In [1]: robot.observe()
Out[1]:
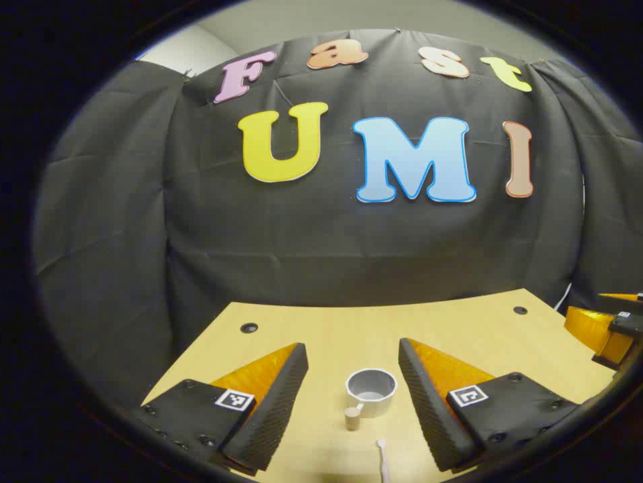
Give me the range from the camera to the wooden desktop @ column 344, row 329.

about 0.60 m

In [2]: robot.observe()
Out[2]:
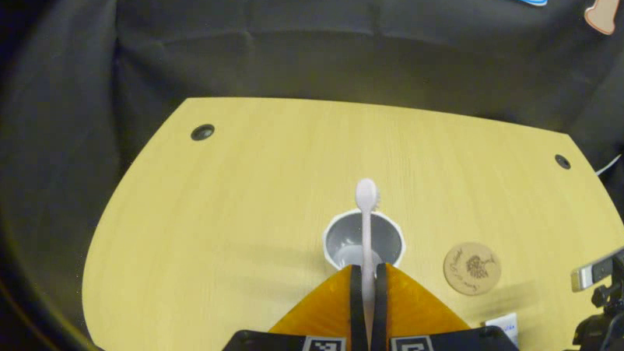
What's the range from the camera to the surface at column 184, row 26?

about 0.53 m

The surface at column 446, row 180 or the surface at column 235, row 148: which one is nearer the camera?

the surface at column 446, row 180

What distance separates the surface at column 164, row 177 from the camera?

about 0.47 m

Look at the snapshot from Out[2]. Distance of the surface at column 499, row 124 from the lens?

about 0.54 m

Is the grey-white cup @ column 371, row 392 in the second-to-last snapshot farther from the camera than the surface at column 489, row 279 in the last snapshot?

yes

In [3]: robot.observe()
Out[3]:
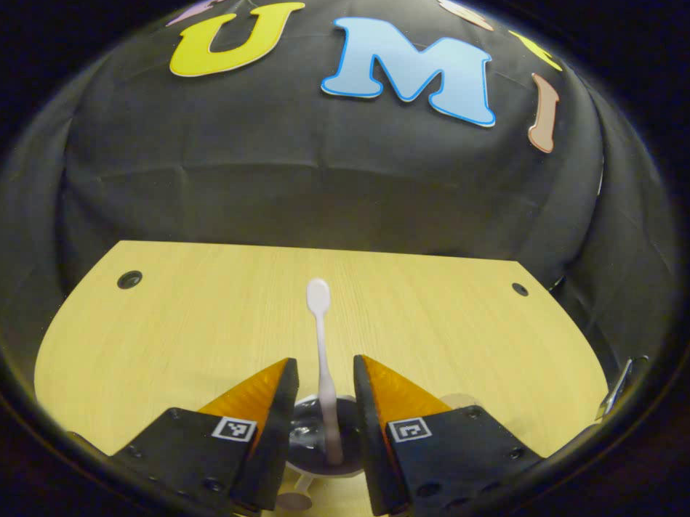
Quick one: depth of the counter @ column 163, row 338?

about 0.24 m

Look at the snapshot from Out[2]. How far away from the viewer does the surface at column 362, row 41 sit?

about 0.49 m

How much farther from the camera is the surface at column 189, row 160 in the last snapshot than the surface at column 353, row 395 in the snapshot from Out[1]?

0.14 m

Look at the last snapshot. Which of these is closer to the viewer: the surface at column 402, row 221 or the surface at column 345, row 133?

the surface at column 345, row 133

